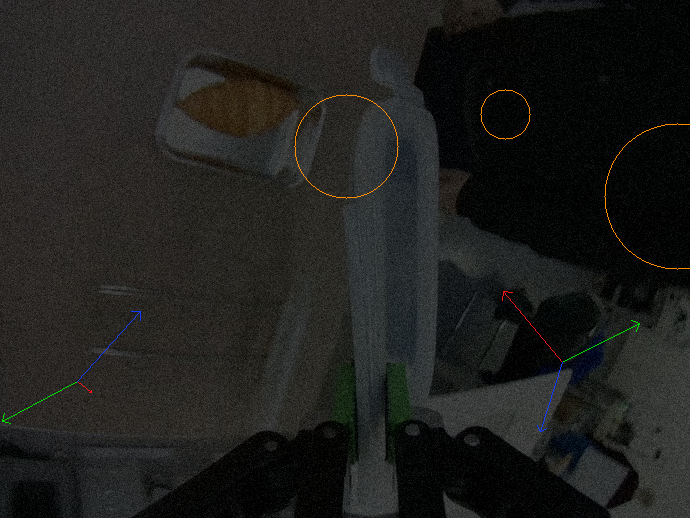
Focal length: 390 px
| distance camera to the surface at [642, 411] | 3265 mm. |
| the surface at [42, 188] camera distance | 346 mm. |
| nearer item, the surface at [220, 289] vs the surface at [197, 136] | The surface at [197, 136]. |
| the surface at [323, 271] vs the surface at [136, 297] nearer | The surface at [136, 297]. |
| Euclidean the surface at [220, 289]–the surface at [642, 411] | 4721 mm. |
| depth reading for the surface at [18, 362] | 373 mm. |
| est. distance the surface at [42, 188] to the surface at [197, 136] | 201 mm. |
